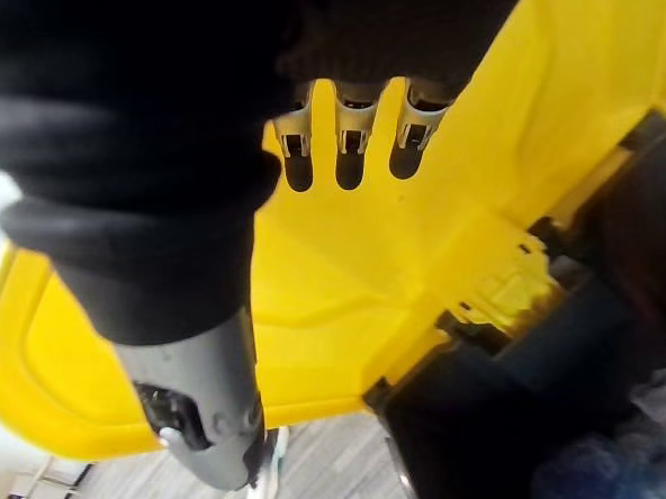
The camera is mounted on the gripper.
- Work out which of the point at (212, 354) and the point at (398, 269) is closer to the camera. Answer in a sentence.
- The point at (212, 354) is the nearer one.
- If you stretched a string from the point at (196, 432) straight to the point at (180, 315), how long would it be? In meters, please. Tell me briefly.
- Straight line: 0.034 m.
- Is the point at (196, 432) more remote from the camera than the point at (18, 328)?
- No.
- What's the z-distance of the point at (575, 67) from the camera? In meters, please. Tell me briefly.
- 0.247 m.
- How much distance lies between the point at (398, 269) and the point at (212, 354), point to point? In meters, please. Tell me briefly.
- 0.222 m
